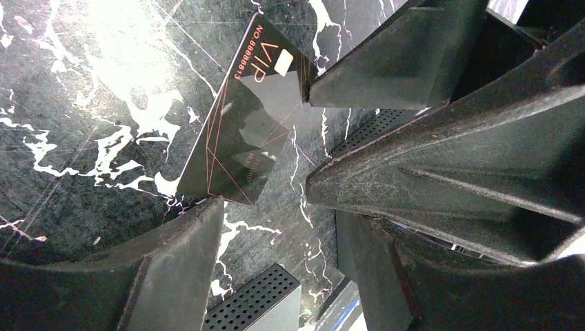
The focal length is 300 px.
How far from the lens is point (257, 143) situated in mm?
155

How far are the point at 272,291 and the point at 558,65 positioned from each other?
179 millimetres

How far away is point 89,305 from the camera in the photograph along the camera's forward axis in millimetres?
53

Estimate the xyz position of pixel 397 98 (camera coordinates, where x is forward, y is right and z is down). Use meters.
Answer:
(0.160, 0.060, -0.038)

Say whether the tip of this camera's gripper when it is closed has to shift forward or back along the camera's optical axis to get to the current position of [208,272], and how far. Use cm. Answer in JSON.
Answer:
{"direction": "back", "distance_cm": 2.4}

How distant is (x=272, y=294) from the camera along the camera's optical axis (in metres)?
0.192

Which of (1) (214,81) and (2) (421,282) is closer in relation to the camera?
(2) (421,282)

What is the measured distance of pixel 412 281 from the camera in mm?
71

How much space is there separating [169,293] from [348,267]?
9.18 inches

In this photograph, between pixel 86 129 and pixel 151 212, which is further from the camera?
pixel 151 212

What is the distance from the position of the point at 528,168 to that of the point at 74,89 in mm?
141

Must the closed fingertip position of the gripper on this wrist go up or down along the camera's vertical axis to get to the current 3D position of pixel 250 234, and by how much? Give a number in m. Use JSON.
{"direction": "down", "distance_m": 0.023}

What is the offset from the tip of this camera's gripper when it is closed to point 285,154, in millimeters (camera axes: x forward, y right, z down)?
(26, 1, -26)

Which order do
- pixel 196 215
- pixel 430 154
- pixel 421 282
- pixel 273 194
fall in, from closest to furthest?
pixel 421 282 → pixel 430 154 → pixel 196 215 → pixel 273 194

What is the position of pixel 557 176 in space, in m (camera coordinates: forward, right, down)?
(0.089, 0.082, 0.002)

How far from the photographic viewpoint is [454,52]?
14.2 centimetres

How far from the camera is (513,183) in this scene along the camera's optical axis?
0.294ft

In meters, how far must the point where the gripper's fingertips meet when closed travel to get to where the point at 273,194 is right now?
0.032

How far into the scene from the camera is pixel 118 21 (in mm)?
92

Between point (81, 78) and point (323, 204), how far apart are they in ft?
0.293

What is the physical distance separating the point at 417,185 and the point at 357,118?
126 mm

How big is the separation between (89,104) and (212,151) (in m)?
0.053

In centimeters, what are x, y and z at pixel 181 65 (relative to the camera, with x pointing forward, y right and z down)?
(11.1, -4.0, -3.9)

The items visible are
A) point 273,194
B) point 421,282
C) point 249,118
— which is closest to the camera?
point 421,282

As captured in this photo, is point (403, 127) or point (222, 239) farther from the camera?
point (222, 239)

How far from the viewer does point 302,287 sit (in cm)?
26.4

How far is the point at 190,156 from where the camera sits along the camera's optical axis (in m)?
0.129
